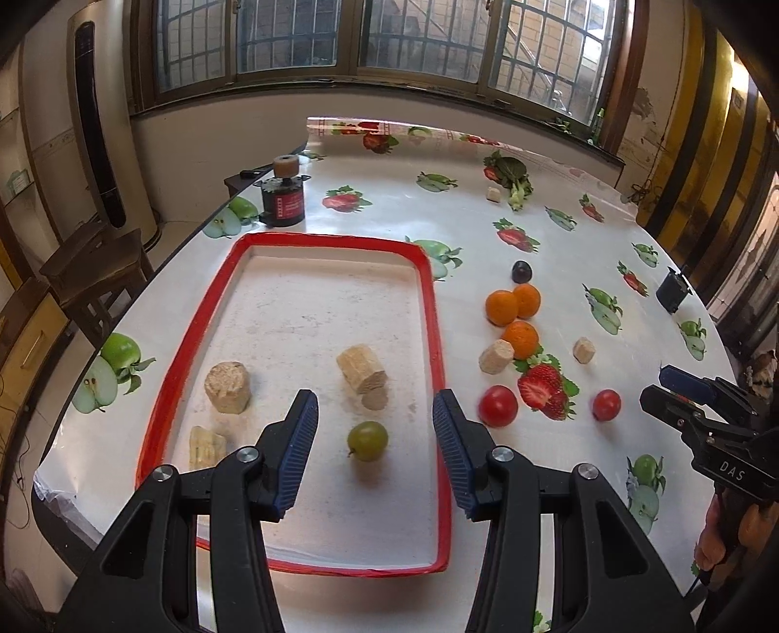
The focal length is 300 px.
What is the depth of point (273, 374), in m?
0.230
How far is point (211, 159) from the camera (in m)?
1.340
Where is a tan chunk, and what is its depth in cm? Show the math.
Location: (363, 372)
Opposite edges: (350, 347), (373, 389)
Span in the image = √((373 − 350)² + (389 − 347)²) = 48 px
Real span ≈ 3.6 cm
Depth = focal length × real span / span in the image = 300 × 3.6 / 48 = 22.5 cm
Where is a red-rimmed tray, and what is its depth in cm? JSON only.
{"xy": [363, 287], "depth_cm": 30.4}
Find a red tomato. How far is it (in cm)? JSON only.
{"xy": [499, 405], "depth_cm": 20.3}
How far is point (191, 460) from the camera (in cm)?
15.1
